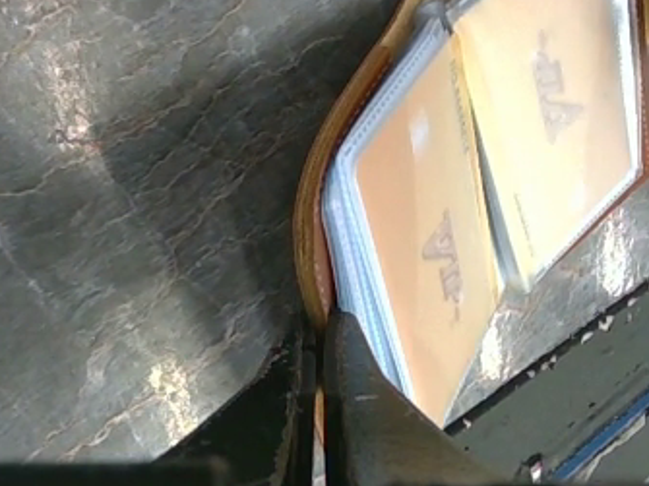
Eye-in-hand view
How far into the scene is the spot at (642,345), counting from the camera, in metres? Around 0.311 metres.
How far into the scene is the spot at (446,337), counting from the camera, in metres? Around 0.179 metres.
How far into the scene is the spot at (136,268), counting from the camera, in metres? Around 0.155 metres.
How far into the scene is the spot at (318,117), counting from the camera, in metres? Around 0.169 metres.
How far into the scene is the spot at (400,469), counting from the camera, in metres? Around 0.077 metres.
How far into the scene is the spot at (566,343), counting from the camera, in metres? Around 0.275 metres.
